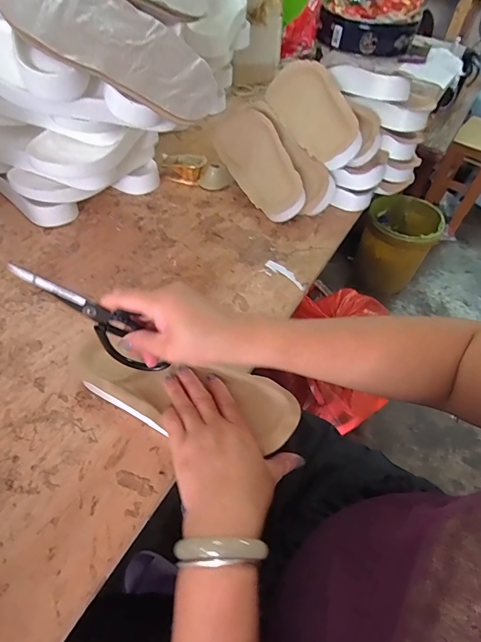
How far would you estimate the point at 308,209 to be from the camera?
662mm

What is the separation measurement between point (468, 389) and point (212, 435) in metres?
0.235

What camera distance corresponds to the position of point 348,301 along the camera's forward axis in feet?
4.093

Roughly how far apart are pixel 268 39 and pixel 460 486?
4.211ft

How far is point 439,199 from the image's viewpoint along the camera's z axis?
80.50 inches

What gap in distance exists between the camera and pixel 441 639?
17.0cm

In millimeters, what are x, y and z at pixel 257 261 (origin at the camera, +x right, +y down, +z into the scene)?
(24, -87, 591)

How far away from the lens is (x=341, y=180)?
0.664 meters

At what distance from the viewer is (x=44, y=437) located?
37.8 centimetres

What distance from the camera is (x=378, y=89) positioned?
0.625 m

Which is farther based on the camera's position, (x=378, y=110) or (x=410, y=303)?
(x=410, y=303)

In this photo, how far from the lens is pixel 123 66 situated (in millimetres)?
452

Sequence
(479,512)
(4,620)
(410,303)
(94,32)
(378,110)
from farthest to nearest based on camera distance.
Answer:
(410,303), (378,110), (94,32), (4,620), (479,512)

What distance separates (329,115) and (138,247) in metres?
0.361

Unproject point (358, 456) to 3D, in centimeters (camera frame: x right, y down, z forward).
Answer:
(17.3, 20.1, 55.6)

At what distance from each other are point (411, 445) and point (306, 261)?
828 millimetres

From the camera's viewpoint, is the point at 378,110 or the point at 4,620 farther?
the point at 378,110

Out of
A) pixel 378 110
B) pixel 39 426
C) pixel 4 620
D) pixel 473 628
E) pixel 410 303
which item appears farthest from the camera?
pixel 410 303

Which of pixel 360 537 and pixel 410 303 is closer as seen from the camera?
pixel 360 537

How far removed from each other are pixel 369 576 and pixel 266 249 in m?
0.457

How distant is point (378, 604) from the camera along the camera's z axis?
22.5 centimetres

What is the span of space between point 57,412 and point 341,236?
0.494 metres

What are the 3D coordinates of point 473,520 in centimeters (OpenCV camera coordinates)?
(12.5, 10.8, 20.2)
